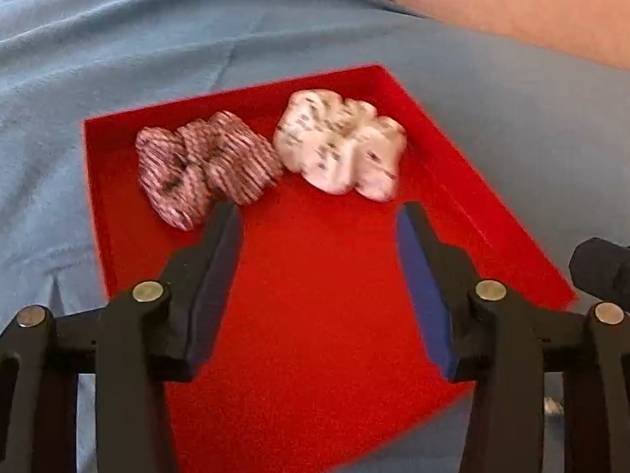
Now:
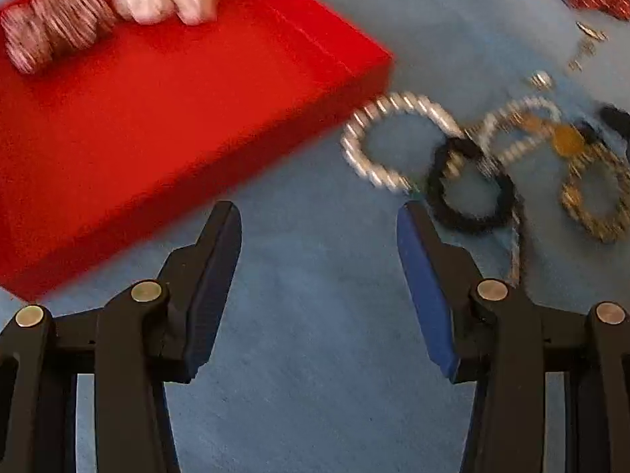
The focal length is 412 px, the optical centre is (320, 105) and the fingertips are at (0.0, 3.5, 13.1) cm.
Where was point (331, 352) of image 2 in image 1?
out of view
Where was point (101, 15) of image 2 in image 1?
[271, 170]
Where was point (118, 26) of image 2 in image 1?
[284, 181]
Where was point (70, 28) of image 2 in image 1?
[234, 182]
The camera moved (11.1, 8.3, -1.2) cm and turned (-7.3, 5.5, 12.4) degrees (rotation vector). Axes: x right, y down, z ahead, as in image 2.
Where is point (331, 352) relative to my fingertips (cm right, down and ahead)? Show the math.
In image 1: out of view, so can't triangulate
Depth ≈ 15.0 cm
Right of the camera ≈ 0.4 cm
Down from the camera ≈ 10.3 cm
From the fingertips = (right, down, depth) − fingertips = (0.4, 10.3, 15.0) − (0.0, 3.5, 13.1) = (0.4, 6.8, 1.9) cm
Between the fingers? no
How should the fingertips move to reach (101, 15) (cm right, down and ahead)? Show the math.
In image 1: (271, 170)
Lens distortion: too large to triangulate
Depth ≈ 26.3 cm
Right of the camera ≈ -15.8 cm
Down from the camera ≈ -6.5 cm
From the fingertips = (right, down, depth) − fingertips = (-15.8, -6.5, 26.3) − (0.0, 3.5, 13.1) = (-15.8, -10.0, 13.2) cm
Between the fingers? no
